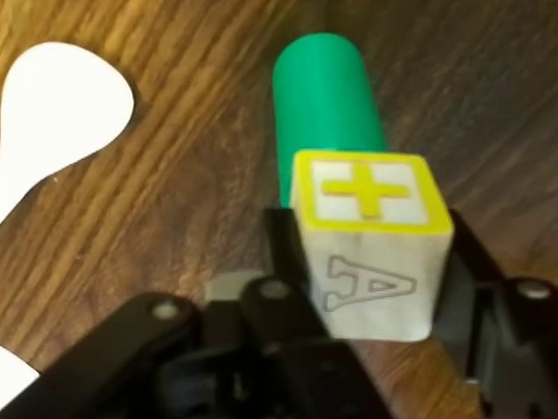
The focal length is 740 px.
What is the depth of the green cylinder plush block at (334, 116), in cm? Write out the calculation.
Physical size ~ 2.9 cm
Endpoints: (273, 121), (377, 114)
Apparent size = sqrt((377 - 273)**2 + (121 - 114)**2) = 104 px
Distance = focal length * physical size / apparent size = 740 * 2.9 / 104 = 20.6 cm
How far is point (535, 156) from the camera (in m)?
0.248
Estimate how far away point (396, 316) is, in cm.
15.5
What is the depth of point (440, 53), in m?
0.224
